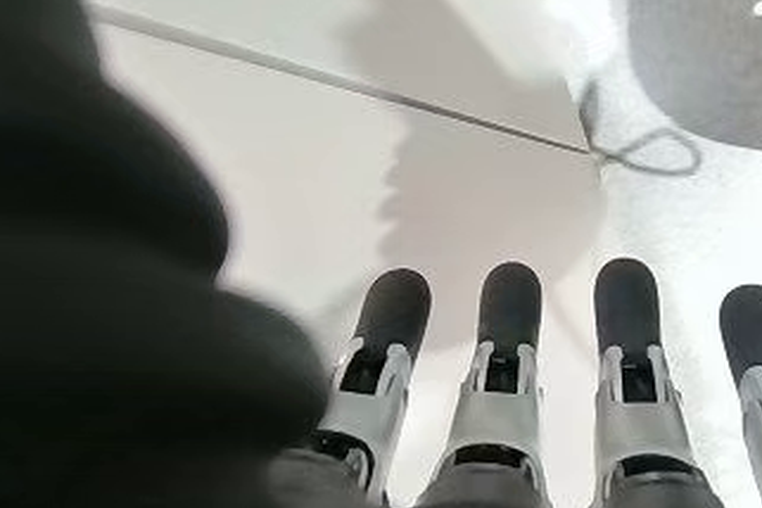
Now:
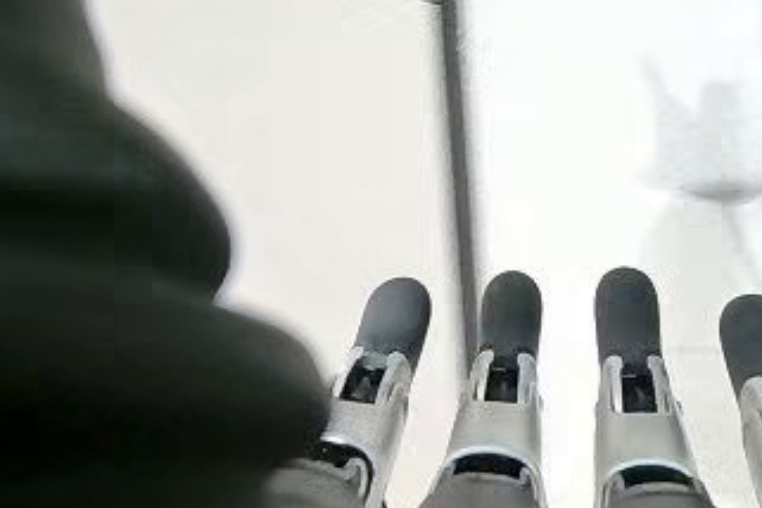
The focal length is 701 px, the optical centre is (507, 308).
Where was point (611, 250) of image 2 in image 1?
out of view
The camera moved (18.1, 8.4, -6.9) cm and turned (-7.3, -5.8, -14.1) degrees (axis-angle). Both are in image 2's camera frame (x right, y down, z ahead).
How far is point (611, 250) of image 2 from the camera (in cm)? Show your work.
Same point in image 1: out of view, so can't triangulate
Depth by eye ≈ 59.1 cm
